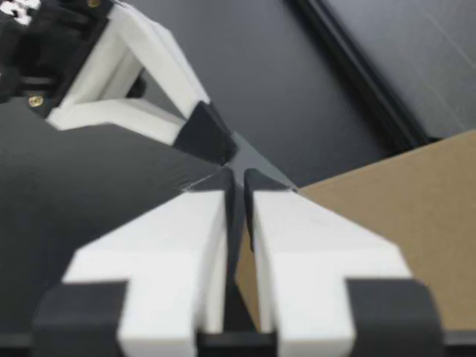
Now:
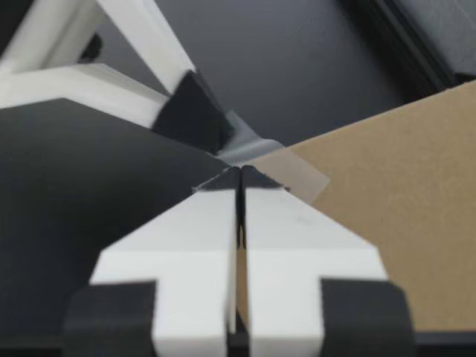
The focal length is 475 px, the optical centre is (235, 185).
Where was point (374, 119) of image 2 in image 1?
[356, 171]
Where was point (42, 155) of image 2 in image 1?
[104, 198]
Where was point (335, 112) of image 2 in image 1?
[335, 167]
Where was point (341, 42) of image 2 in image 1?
[340, 112]
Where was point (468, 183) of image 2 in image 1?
[423, 215]
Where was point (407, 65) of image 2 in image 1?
[393, 131]
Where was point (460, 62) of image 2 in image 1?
[433, 130]
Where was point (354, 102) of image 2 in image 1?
[350, 159]
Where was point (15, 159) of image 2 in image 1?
[84, 201]
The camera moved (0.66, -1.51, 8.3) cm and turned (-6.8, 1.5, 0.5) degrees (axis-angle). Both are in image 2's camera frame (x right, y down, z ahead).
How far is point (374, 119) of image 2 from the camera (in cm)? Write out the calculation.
Same point in image 1: (356, 171)
Lens distortion: small
Without the rotation = (356, 171) rotated by (6.8, -1.5, -0.5) degrees = (344, 113)
Disparity in x = 344 - 374 = -30 px
Pixels from centre = 344 - 235 = 109 px
Depth = (focal length * move right - pixels from centre * move ahead) / disparity = (475 * 0.66 - 109 * 8.3) / (-30) = (313.5 - 904.7) / (-30) = -591.2 / (-30) = 19.7 cm
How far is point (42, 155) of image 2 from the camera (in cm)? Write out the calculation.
Same point in image 1: (104, 198)
Lens distortion: small
Without the rotation = (104, 198) rotated by (6.8, -1.5, -0.5) degrees = (90, 143)
Disparity in x = 90 - 42 = 48 px
Pixels from centre = 90 - 235 = -145 px
Depth = (focal length * move right - pixels from centre * move ahead) / disparity = (475 * 0.66 - (-145) * 8.3) / 48 = (313.5 - (-1203.5)) / 48 = 1517 / 48 = 31.6 cm
